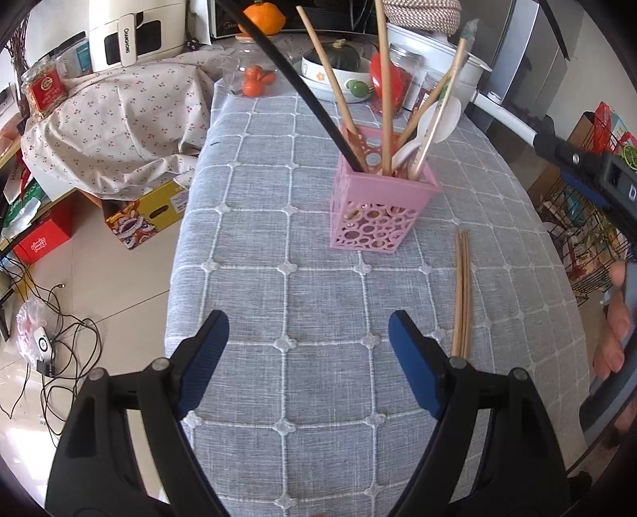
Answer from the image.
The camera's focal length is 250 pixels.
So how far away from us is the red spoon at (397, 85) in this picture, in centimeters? About 33.0 centimeters from the camera.
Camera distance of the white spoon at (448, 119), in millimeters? Its depth is about 155 millimeters.
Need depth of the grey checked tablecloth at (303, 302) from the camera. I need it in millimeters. I'd say 208 millimeters.
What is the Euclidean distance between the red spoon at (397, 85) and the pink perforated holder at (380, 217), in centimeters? Around 30.3 centimeters, point to point.
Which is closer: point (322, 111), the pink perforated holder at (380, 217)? Point (322, 111) is in front.
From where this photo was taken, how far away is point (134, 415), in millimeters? 351 millimeters, roughly.
